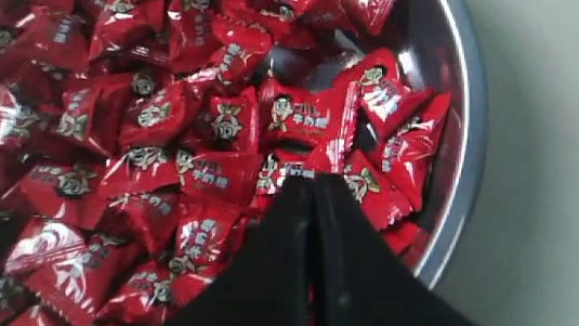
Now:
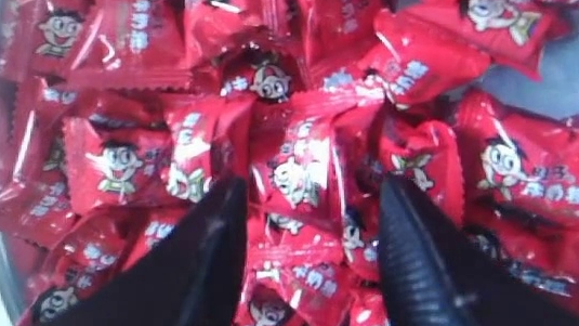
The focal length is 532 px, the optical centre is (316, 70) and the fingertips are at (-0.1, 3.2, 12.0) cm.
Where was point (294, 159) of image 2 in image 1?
[154, 104]
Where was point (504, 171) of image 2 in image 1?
[282, 112]
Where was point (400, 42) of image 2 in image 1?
[227, 34]
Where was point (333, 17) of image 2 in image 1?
[190, 32]
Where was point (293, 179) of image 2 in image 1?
[152, 116]
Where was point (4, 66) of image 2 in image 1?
out of view
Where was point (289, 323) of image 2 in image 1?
[128, 248]
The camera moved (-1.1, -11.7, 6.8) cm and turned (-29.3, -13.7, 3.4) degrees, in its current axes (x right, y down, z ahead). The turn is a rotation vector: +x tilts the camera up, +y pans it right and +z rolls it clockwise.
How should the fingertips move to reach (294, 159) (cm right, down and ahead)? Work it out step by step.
In image 1: (154, 104)
Lens distortion: small
With the camera's turn undone = (154, 104) rotated by (29.3, 13.7, -3.4) degrees = (273, -175)
Shift in y = -175 - 159 = -334 px
Pixels from centre = -175 - 70 = -245 px
Depth = (focal length * move down - pixels from centre * move ahead) / shift = (532 * (-11.7) - (-245) * 6.8) / (-334) = (-6224.4 - (-1666)) / (-334) = -4558.4 / (-334) = 13.6 cm
Right of the camera = (x - centre x) * depth / focal length = (294 - 316) * 13.6 / 532 = -0.6 cm
Down from the camera = (y - centre y) * depth / focal length = (159 - 70) * 13.6 / 532 = 2.3 cm
Offset = (right, down, depth) - fingertips = (-0.6, 2.3, 13.6) - (-0.1, 3.2, 12.0) = (-0.5, -0.9, 1.6) cm
Would the fingertips close on that exact spot? no
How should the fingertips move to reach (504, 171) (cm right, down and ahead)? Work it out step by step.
In image 1: (282, 112)
Lens distortion: small
With the camera's turn undone = (282, 112) rotated by (29.3, 13.7, -3.4) degrees = (410, -180)
Shift in y = -180 - 171 = -351 px
Pixels from centre = -180 - 70 = -250 px
Depth = (focal length * move down - pixels from centre * move ahead) / shift = (532 * (-11.7) - (-250) * 6.8) / (-351) = (-6224.4 - (-1700)) / (-351) = -4524.4 / (-351) = 12.9 cm
Right of the camera = (x - centre x) * depth / focal length = (504 - 316) * 12.9 / 532 = 4.6 cm
Down from the camera = (y - centre y) * depth / focal length = (171 - 70) * 12.9 / 532 = 2.4 cm
Offset = (right, down, depth) - fingertips = (4.6, 2.4, 12.9) - (-0.1, 3.2, 12.0) = (4.7, -0.8, 0.9) cm
Would the fingertips close on that exact spot? maybe
